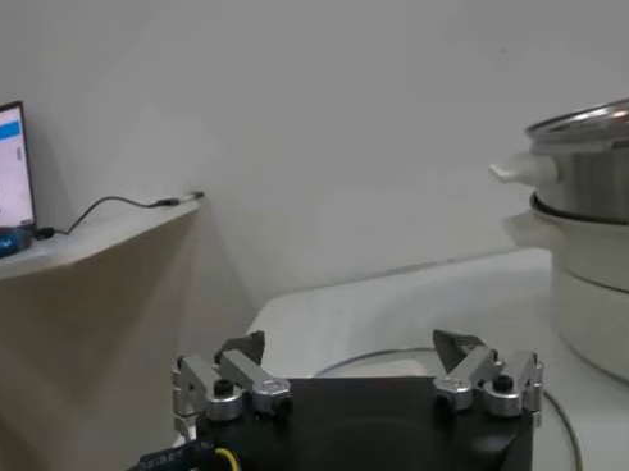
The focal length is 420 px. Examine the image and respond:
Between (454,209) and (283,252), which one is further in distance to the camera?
(283,252)

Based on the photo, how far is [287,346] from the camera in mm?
576

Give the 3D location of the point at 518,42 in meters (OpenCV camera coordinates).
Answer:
(0.308, -0.291, 0.624)

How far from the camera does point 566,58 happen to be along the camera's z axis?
0.617 meters

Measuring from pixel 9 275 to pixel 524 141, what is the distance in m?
0.734

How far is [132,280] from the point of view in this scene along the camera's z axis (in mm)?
848

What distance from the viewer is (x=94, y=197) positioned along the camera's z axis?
820 millimetres

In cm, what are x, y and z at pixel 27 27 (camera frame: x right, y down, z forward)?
(-50.8, -36.9, 75.9)

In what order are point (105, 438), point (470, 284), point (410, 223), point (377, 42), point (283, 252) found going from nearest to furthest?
point (470, 284) < point (377, 42) < point (410, 223) < point (283, 252) < point (105, 438)

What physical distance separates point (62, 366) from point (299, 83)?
0.792m

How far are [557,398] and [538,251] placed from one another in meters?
0.371

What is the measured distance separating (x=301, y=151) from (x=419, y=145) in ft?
0.650

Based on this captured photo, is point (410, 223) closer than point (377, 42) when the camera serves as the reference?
No

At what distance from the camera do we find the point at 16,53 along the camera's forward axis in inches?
30.53

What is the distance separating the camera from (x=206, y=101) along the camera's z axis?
0.734 metres

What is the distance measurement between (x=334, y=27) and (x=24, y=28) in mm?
556

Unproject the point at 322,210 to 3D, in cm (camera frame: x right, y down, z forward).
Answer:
(1.4, -4.4, 74.6)

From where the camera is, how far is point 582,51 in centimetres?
61.1

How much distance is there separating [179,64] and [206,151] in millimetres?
151

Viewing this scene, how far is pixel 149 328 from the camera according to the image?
0.869 meters

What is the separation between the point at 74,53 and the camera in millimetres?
755

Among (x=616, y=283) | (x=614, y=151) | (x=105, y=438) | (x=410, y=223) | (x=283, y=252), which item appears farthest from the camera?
(x=105, y=438)

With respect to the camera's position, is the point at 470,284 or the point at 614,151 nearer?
the point at 614,151
